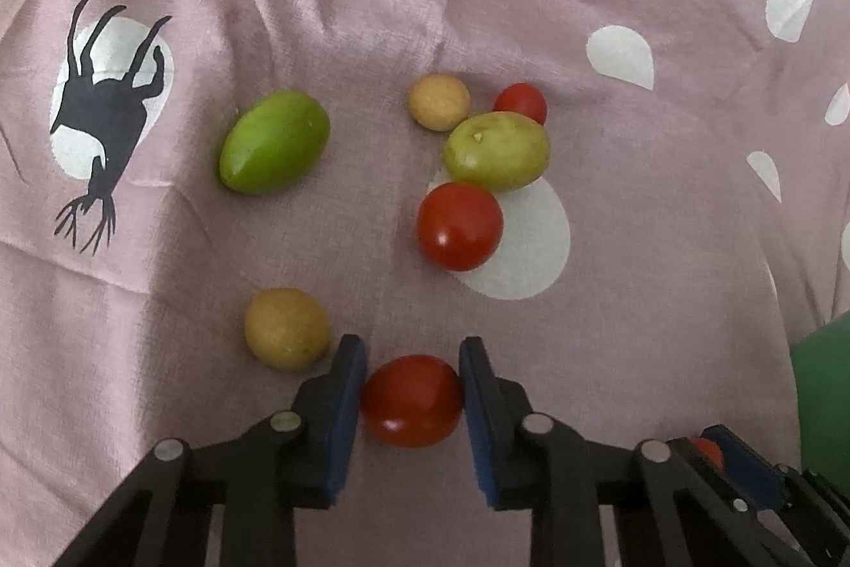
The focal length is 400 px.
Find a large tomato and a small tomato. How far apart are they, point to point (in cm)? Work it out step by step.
Large tomato: at (459, 226), depth ≈ 13.0 cm
Small tomato: at (520, 103), depth ≈ 16.8 cm
Gap across the image ≈ 6.8 cm
Depth gap = 16.8 − 13.0 = 3.8 cm
Total distance = √(gap across the image² + depth gap²) = √(6.8² + 3.8²) = 7.8 cm
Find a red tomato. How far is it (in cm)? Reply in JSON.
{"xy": [411, 402], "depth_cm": 10.2}
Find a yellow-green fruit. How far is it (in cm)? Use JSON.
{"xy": [498, 151], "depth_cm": 14.4}
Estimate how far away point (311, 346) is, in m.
0.107
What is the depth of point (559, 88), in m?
0.180
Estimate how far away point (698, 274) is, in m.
0.175
